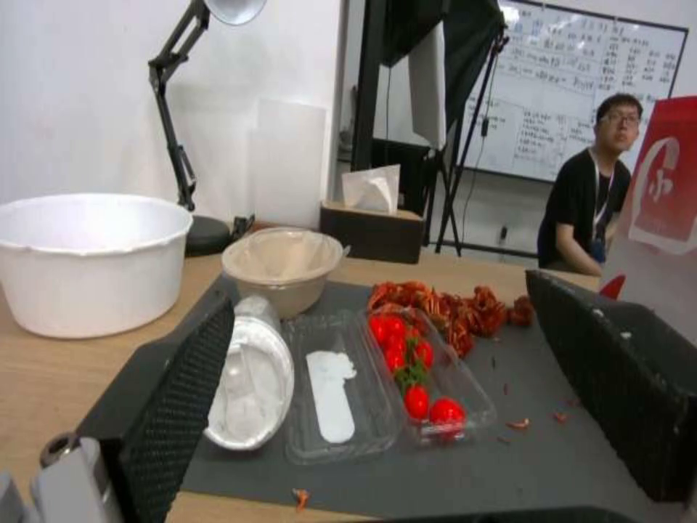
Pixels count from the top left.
In this photo, of the spot at 205,270 and the spot at 646,189, the more distant one is the spot at 205,270.
From the viewpoint of this photo, the spot at 288,132 is 78.2 cm away.
The actual distance between the spot at 44,359 and the spot at 171,181 is close to 52.1 cm.
Seen from the camera, the spot at 44,359 lies at a depth of 37.5 cm.
Ranking the spot at 171,181 and the spot at 258,323 by depth, the farther comes out as the spot at 171,181.
The depth of the spot at 502,375 is 45.1 cm.
